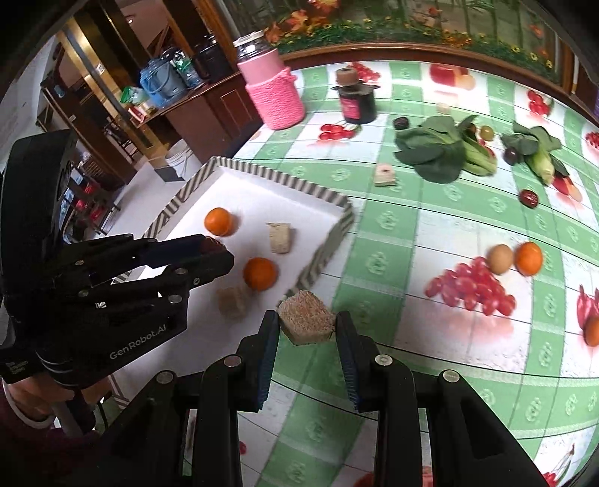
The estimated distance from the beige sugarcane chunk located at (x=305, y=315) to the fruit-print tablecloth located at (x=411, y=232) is 15 centimetres.
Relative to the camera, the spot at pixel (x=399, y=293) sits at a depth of 18 centimetres.
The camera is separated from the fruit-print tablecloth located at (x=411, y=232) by 21 centimetres.
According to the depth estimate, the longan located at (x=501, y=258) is 14 centimetres from the camera.
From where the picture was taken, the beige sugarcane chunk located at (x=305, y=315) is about 12 centimetres away.
